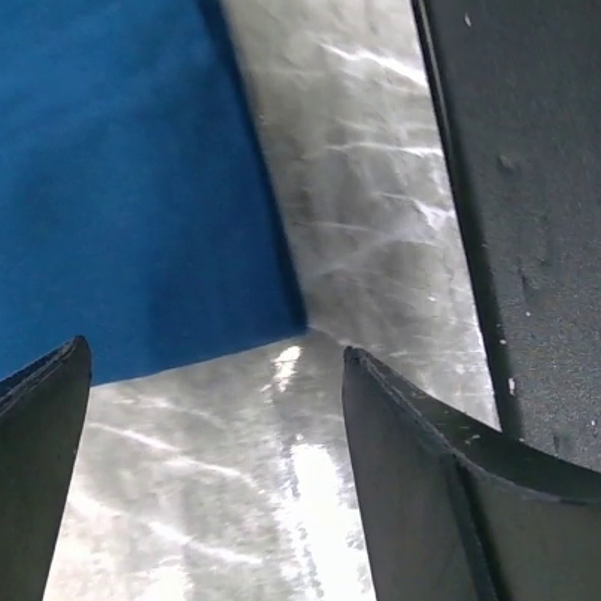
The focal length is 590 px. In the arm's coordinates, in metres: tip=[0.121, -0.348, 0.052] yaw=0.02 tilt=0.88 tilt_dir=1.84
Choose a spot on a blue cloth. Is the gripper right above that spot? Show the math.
Blue cloth: pixel (12, 166)
Going straight down, the gripper lands at: (255, 341)
Error right in the image ≈ -0.085 m
Error up in the image ≈ 0.058 m
Image right, in the arm's axes = (cos(yaw), sin(yaw)) = (cos(0.02), sin(0.02)) = (1.000, 0.020)
Image up, in the arm's axes = (-sin(yaw), cos(yaw)) = (-0.020, 1.000)
Move = error right × image right + error up × image up = -0.085 × (1.000, 0.020) + 0.058 × (-0.020, 1.000) = (-0.086, 0.056) m
New position = tip + move = (0.121, -0.348) + (-0.086, 0.056) = (0.035, -0.292) m
Distance to move = √((-0.086)² + 0.056²) = 0.103 m
Lined up (within 0.02 m)? 0.103 ≥ 0.02, so no
